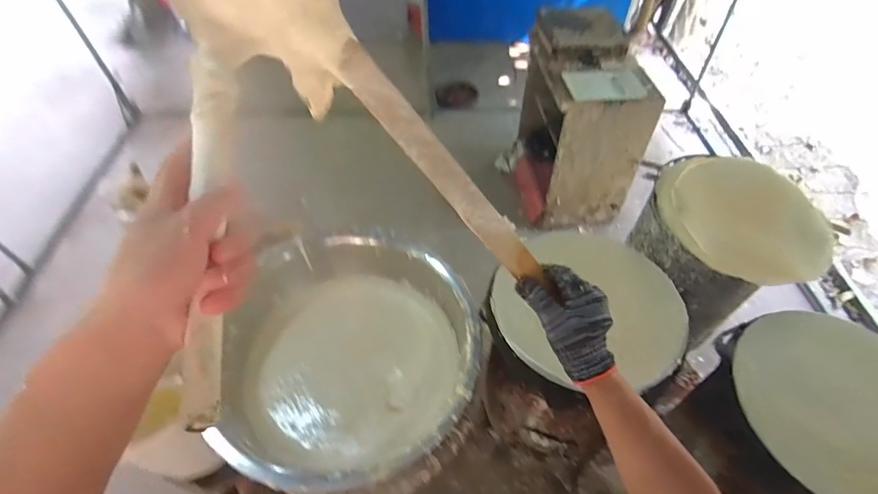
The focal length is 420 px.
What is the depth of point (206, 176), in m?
0.27
